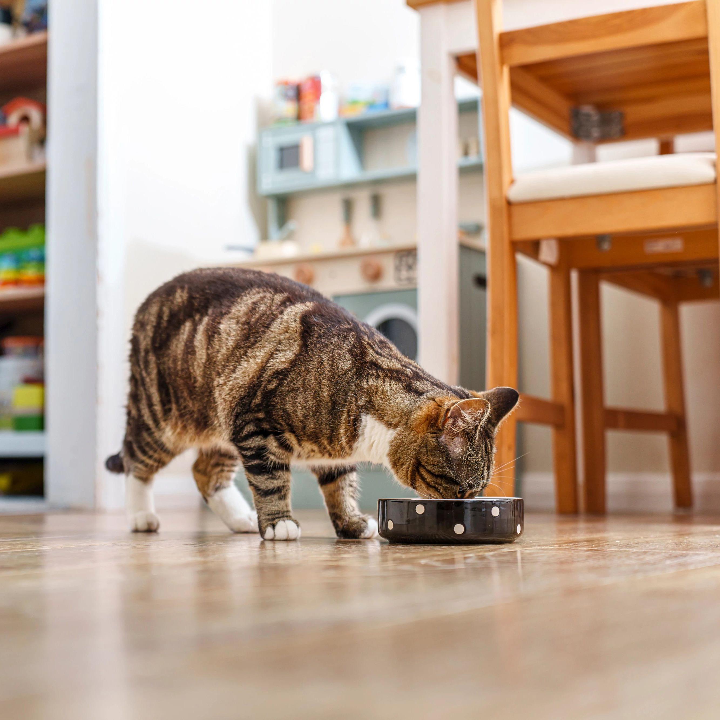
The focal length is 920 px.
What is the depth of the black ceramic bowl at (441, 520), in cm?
128.4
